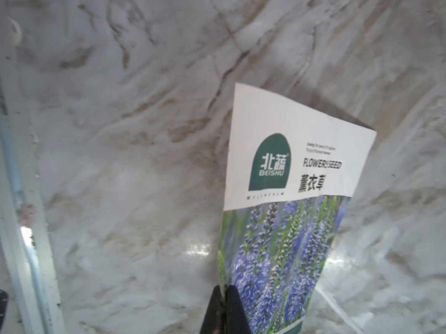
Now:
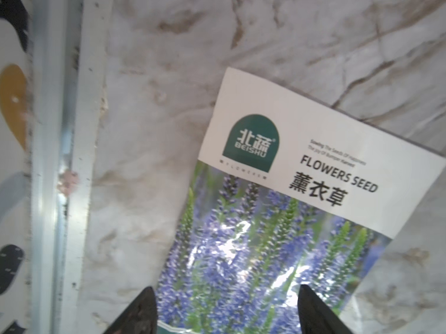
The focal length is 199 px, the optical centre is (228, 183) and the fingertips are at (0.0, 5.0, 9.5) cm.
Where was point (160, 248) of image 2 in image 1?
[119, 246]
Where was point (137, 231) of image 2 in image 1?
[95, 237]
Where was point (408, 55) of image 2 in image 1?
[258, 44]
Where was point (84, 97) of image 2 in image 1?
[18, 137]
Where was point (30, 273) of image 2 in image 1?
[19, 311]
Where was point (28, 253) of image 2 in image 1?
[11, 293]
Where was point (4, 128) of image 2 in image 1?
out of view
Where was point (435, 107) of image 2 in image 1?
[291, 77]
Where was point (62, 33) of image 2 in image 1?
out of view
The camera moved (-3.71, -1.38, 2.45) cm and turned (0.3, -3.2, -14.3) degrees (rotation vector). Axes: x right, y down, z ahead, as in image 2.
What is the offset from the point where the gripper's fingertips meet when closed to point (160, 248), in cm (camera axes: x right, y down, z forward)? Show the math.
Match in image 1: (119, 246)
Lens distortion: small
With the camera's turn undone = (119, 246) rotated by (-0.3, 3.2, 14.3) degrees = (121, 219)
Shift in x = 121 − 160 = -39 px
Pixels from centre = 121 − 228 = -107 px
Depth = (focal length × move right − pixels from centre × move ahead) / shift = (199 × (-3.71) − (-107) × 2.45) / (-39) = (-738.29 − (-262.15)) / (-39) = -476.14 / (-39) = 12.2 cm
Right of the camera ≈ -4.2 cm
Down from the camera ≈ 3.7 cm
Offset = (right, down, depth) − fingertips = (-4.2, 3.7, 12.2) − (0.0, 5.0, 9.5) = (-4.2, -1.3, 2.7) cm
Between the fingers? no
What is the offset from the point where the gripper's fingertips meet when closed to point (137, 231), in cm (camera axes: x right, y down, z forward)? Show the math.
Match in image 1: (95, 237)
Lens distortion: small
With the camera's turn undone = (95, 237) rotated by (-0.3, 3.2, 14.3) degrees = (101, 204)
Shift in x = 101 − 137 = -36 px
Pixels from centre = 101 − 228 = -127 px
Depth = (focal length × move right − pixels from centre × move ahead) / shift = (199 × (-3.71) − (-127) × 2.45) / (-36) = (-738.29 − (-311.15)) / (-36) = -427.14 / (-36) = 11.9 cm
Right of the camera ≈ -5.4 cm
Down from the camera ≈ 2.7 cm
Offset = (right, down, depth) − fingertips = (-5.4, 2.7, 11.9) − (0.0, 5.0, 9.5) = (-5.4, -2.3, 2.4) cm
Between the fingers? no
